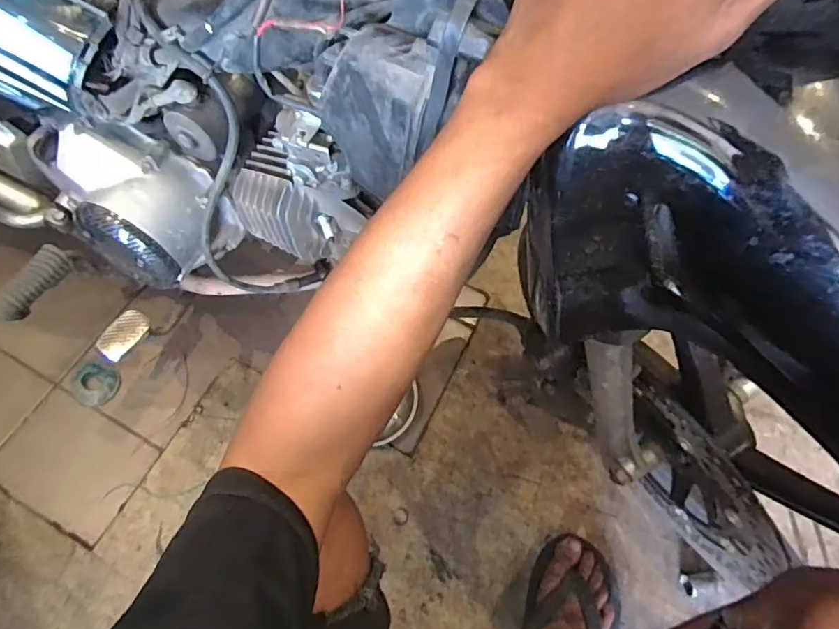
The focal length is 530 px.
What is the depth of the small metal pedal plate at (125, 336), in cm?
54.8
